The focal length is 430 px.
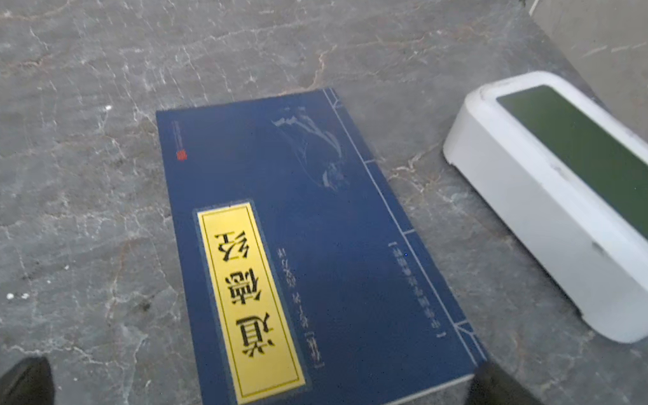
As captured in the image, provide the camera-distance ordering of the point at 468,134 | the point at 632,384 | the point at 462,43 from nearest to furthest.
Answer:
the point at 632,384
the point at 468,134
the point at 462,43

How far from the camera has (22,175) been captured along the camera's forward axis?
24.0 centimetres

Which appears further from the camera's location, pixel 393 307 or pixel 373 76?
pixel 373 76

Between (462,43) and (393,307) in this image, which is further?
(462,43)

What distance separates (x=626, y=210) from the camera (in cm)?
22.4

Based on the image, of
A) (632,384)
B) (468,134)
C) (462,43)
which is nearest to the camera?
(632,384)

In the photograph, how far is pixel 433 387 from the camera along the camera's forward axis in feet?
0.678

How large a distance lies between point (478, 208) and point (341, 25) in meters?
0.192

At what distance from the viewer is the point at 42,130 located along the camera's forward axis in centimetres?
26.0

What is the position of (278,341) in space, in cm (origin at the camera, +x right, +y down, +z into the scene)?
(-2.3, 5.7, 20.4)

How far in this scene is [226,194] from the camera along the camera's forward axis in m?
0.239

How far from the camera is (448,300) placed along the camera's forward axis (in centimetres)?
23.0

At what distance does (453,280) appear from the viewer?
246 mm

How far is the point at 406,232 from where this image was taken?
0.248 m

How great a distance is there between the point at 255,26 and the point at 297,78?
0.245 feet

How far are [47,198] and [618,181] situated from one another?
0.306 m

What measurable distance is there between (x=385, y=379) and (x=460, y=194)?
0.121m

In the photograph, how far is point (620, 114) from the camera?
1.330ft

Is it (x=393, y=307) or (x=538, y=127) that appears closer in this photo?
(x=393, y=307)

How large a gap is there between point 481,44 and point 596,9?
0.407 ft

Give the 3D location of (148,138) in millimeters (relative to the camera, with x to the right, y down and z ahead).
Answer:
(-118, -40, 270)

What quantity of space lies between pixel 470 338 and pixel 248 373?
0.339ft

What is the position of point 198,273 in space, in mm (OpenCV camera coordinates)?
(-63, 32, 211)
